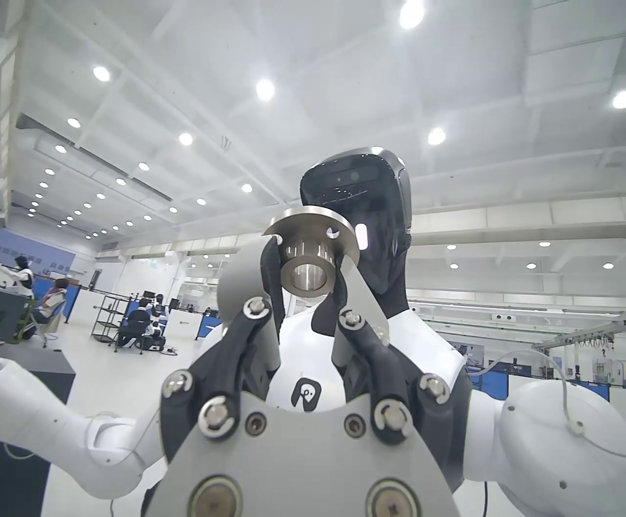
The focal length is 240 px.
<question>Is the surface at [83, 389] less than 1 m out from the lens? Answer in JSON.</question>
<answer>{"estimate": false}</answer>
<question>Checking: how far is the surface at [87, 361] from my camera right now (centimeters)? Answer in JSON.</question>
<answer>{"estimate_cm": 329.7}</answer>
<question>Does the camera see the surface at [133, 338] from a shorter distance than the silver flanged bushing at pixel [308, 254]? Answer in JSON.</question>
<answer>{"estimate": false}</answer>
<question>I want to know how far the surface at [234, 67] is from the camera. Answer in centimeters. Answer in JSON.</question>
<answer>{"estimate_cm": 285.2}</answer>
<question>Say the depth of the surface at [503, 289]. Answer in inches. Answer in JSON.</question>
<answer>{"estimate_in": 195.6}</answer>
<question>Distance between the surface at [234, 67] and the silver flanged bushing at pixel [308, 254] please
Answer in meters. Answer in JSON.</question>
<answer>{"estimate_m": 3.785}</answer>
